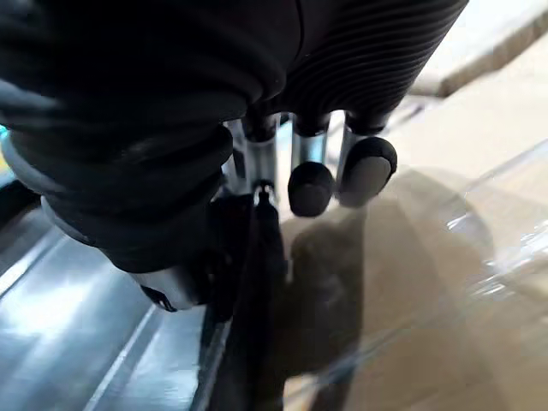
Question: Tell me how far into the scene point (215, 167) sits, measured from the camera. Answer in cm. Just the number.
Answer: 6.4

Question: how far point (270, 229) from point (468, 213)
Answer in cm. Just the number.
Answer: 8.8

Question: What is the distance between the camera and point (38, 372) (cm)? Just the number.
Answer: 11.5

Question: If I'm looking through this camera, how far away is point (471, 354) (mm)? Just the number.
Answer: 82

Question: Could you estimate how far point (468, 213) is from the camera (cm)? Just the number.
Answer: 11.4

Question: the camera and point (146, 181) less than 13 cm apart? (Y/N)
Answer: Y

